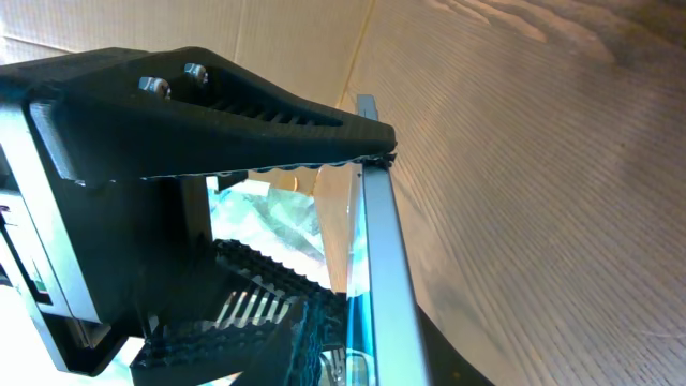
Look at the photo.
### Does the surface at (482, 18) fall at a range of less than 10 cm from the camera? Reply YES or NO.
NO

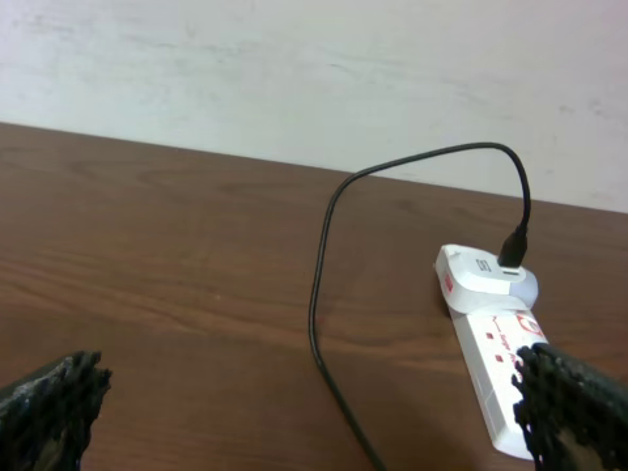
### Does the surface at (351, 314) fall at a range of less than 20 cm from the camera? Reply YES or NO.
NO

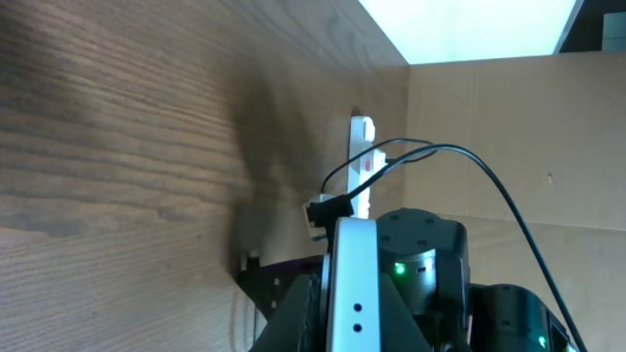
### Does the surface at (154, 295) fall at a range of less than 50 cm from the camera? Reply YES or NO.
YES

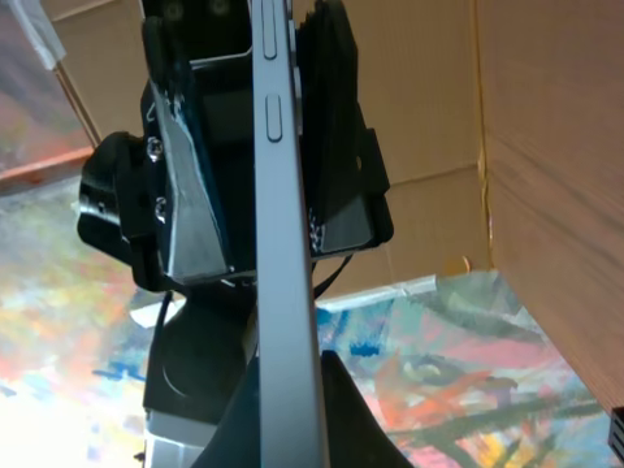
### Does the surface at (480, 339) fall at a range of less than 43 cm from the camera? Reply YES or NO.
NO

